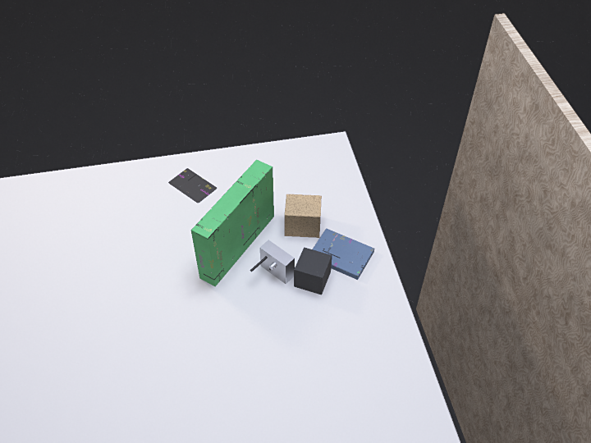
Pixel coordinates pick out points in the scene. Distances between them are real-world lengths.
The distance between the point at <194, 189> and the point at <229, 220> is 238 mm.
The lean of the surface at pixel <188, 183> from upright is 90°.
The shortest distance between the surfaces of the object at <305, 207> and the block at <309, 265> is 63 mm.
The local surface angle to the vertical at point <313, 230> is 0°.
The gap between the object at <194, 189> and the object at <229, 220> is 102 mm.
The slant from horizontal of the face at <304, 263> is 0°.
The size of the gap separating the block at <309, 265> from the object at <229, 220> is 106 mm.
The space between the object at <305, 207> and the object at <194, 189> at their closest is 154 mm.
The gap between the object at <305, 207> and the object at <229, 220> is 23 mm.
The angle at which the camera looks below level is 50°.
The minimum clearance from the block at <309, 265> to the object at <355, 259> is 8 mm.
